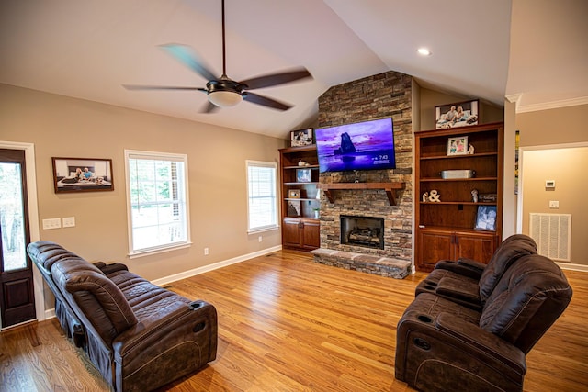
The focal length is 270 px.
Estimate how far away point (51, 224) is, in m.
3.371
